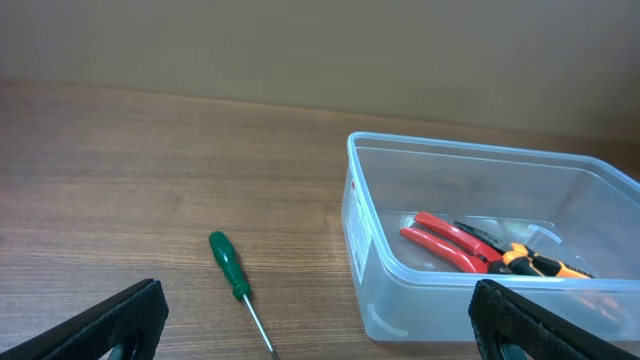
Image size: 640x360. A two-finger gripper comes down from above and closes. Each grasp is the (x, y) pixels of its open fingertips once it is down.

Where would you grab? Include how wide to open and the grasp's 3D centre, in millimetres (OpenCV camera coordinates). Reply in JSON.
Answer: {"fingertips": [[208, 276], [249, 262]], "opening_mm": 37, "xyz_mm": [-81, 78, 286]}

